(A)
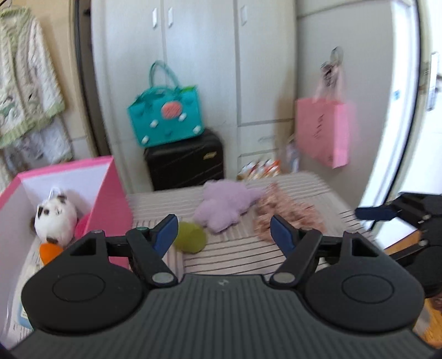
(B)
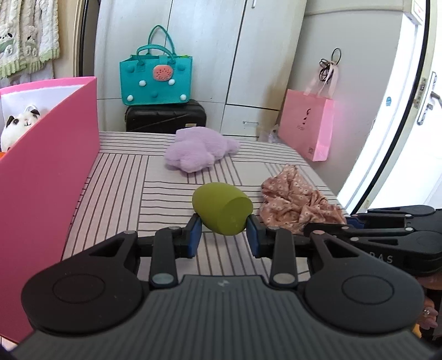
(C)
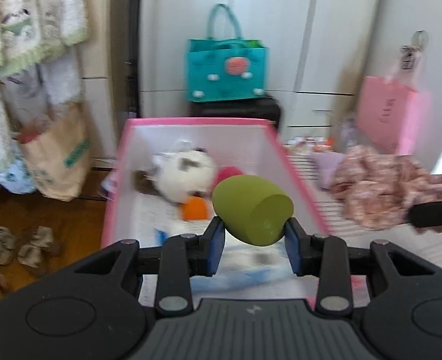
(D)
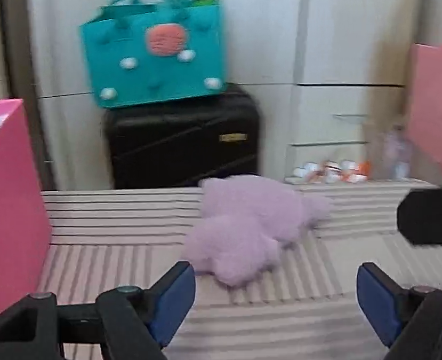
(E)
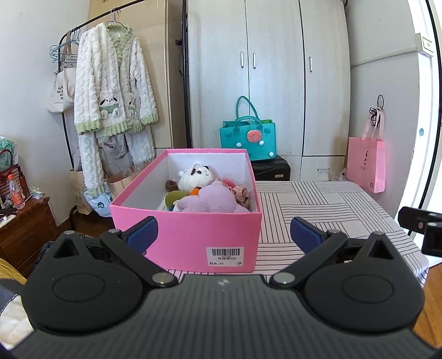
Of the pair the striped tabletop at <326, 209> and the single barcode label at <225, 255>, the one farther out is the striped tabletop.
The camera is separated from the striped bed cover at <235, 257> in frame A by 0.250 m.
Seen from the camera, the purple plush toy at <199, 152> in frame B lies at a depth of 0.267 m.
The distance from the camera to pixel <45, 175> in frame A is 0.236 m.
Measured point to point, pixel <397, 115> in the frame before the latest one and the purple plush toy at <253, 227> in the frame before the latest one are 1.056 m apart.
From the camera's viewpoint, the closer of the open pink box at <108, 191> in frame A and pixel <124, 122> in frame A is the open pink box at <108, 191> in frame A.
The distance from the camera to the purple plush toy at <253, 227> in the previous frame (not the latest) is 0.262 m.
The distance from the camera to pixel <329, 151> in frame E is 1.277 m.
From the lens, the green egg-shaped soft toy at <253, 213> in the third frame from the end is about 0.135 m away.
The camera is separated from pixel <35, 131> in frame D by 1.154 m.
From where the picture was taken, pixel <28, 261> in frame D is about 0.241 m away.
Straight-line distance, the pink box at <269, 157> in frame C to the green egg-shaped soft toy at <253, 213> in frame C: 0.267 m.
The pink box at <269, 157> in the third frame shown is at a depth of 0.391 m.
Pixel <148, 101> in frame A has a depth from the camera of 0.758 m.
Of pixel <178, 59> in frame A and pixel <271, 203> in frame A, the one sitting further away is pixel <178, 59> in frame A.
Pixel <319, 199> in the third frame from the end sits 0.447 m from the camera.
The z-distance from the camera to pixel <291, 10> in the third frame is 0.968 m.
